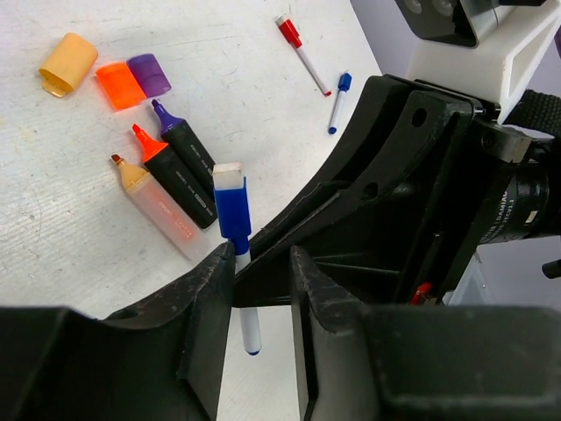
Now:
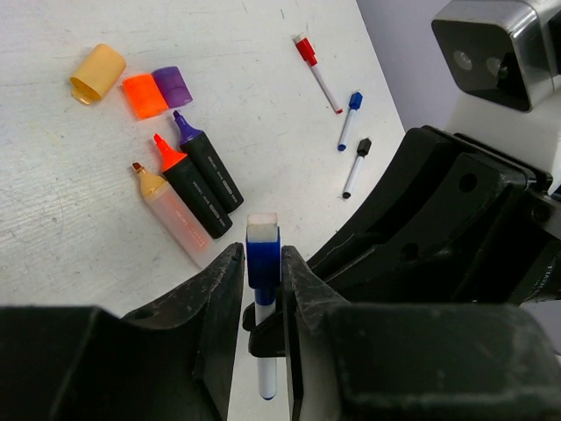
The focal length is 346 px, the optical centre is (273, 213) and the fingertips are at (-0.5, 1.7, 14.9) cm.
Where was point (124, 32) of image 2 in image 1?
[96, 21]
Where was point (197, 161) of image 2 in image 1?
[179, 150]
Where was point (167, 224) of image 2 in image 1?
[152, 216]
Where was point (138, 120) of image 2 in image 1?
[115, 111]
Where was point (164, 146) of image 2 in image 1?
[143, 136]
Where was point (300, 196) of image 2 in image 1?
[291, 182]
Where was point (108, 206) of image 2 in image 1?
[88, 201]
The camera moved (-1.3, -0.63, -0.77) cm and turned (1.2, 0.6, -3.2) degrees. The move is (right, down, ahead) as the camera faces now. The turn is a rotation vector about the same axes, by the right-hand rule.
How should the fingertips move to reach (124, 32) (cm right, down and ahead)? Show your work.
In image 1: (96, 21)
Lens distortion: small
Corrected for the turn = (96, 21) rotated by (-1.2, -0.6, 3.2) degrees = (104, 20)
Disparity in x = 104 − 124 = -20 px
Pixels from centre = 104 − 273 = -169 px
Depth = (focal length × move right − pixels from centre × move ahead) / disparity = (346 × (-1.3) − (-169) × (-0.77)) / (-20) = (-449.8 − 130.13) / (-20) = -579.93 / (-20) = 29.0 cm
Right of the camera ≈ -12.7 cm
Down from the camera ≈ -15.4 cm
Offset = (right, down, depth) − fingertips = (-12.7, -15.4, 29.0) − (-0.5, 1.7, 14.9) = (-12.2, -17.1, 14.1) cm
Between the fingers? no
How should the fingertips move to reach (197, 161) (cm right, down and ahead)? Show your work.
In image 1: (179, 150)
Lens distortion: small
Corrected for the turn = (179, 150) rotated by (-1.2, -0.6, 3.2) degrees = (179, 152)
Disparity in x = 179 − 197 = -18 px
Pixels from centre = 179 − 273 = -94 px
Depth = (focal length × move right − pixels from centre × move ahead) / disparity = (346 × (-1.3) − (-94) × (-0.77)) / (-18) = (-449.8 − 72.38) / (-18) = -522.18 / (-18) = 29.0 cm
Right of the camera = (x − centre x) × depth / focal length = (197 − 273) × 29.0 / 346 = -6.4 cm
Down from the camera = (y − centre y) × depth / focal length = (161 − 213) × 29.0 / 346 = -4.4 cm
Offset = (right, down, depth) − fingertips = (-6.4, -4.4, 29.0) − (-0.5, 1.7, 14.9) = (-5.9, -6.1, 14.1) cm
Between the fingers? no
